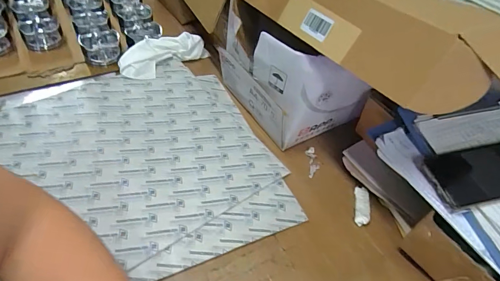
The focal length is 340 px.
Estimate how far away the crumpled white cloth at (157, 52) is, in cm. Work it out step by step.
Edge pixels: (119, 72), (202, 39)
Real size ≈ 20.3 cm
Size in pixels = √((202 − 119)² + (72 − 39)²) = 89 px
Distance from the camera = focal length × real size / size in pixels = 340 × 20.3 / 89 = 77.6 cm
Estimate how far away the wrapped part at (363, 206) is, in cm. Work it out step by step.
Edge pixels: (361, 186), (362, 226)
Real size ≈ 6.5 cm
Size in pixels = √((362 − 361)² + (226 − 186)²) = 40 px
Distance from the camera = focal length × real size / size in pixels = 340 × 6.5 / 40 = 55.2 cm
